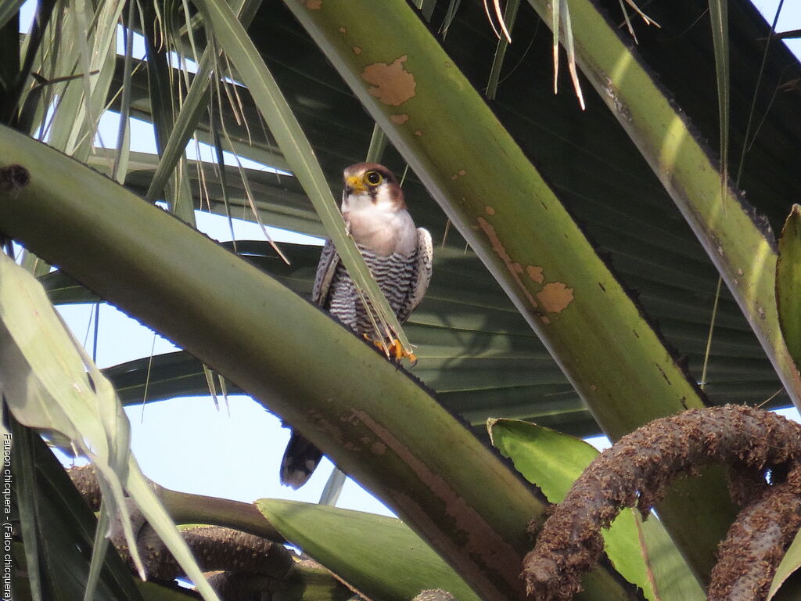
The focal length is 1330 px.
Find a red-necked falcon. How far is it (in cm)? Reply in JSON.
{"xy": [385, 264], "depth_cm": 116.3}
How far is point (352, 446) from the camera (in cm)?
62.7
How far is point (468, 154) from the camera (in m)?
0.67
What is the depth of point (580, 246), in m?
0.67
